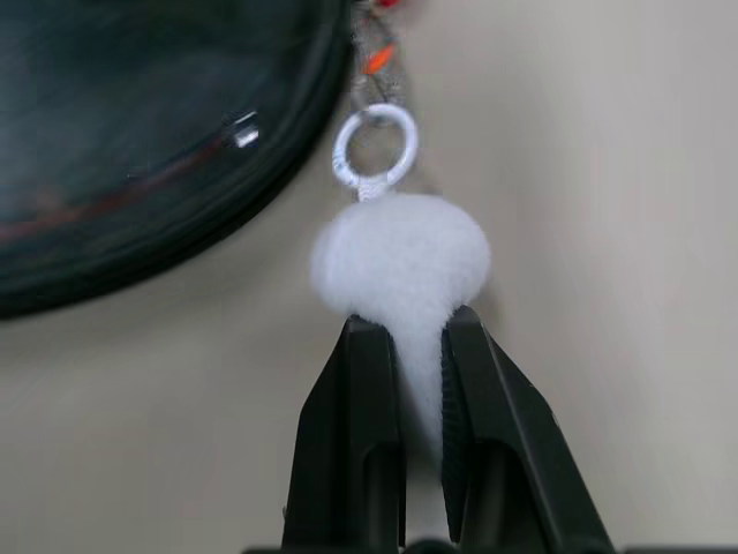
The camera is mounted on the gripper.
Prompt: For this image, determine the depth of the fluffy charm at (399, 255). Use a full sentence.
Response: The estimated depth of the fluffy charm at (399, 255) from the camera is 8.4 centimeters.

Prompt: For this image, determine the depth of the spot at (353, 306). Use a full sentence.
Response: The estimated depth of the spot at (353, 306) from the camera is 8.4 centimeters.

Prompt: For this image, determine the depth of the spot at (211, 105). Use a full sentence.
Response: The estimated depth of the spot at (211, 105) from the camera is 12.2 centimeters.

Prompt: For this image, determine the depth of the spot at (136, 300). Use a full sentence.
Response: The estimated depth of the spot at (136, 300) from the camera is 11.6 centimeters.

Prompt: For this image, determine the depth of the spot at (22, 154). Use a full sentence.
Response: The estimated depth of the spot at (22, 154) from the camera is 11.4 centimeters.

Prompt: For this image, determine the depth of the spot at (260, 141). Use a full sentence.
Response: The estimated depth of the spot at (260, 141) from the camera is 12.1 centimeters.

